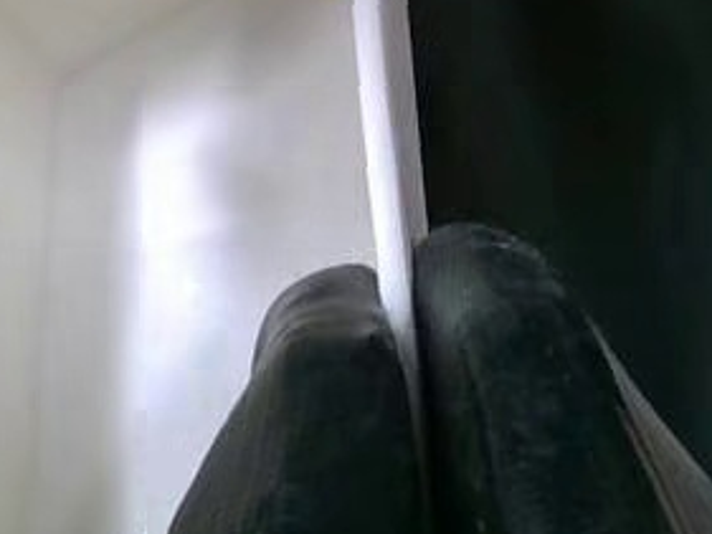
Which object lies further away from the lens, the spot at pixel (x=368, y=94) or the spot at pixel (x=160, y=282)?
The spot at pixel (x=160, y=282).
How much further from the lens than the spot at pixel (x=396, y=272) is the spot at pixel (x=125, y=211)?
About 0.069 m.
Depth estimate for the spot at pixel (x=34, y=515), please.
About 0.136 m.
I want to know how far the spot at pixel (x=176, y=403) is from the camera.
About 0.139 m.
